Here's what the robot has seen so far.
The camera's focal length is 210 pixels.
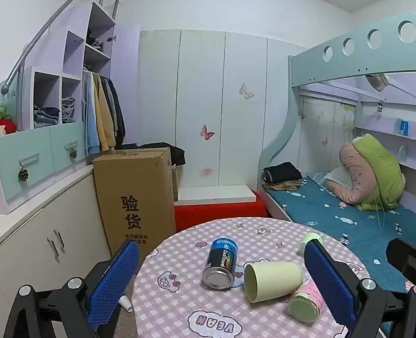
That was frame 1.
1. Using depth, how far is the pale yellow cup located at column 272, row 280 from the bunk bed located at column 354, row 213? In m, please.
About 1.323 metres apart.
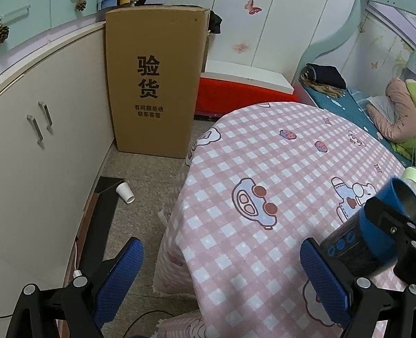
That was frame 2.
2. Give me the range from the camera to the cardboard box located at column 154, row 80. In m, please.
0.879 metres from the camera.
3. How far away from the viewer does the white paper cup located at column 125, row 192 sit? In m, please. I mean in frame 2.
Roughly 0.975 metres from the viewpoint.
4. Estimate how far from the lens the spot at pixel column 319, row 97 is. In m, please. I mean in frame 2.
The spot at pixel column 319, row 97 sits about 1.229 metres away.
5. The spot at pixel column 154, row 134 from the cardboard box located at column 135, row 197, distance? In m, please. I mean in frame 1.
Somewhere around 0.787 metres.
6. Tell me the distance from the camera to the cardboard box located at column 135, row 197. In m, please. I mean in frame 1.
1.148 metres from the camera.
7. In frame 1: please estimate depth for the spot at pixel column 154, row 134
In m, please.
It's 1.776 metres away.
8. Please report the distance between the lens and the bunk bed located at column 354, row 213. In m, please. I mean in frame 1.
I'd estimate 1.216 metres.
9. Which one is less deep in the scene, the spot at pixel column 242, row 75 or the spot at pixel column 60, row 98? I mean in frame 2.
Looks like the spot at pixel column 60, row 98.
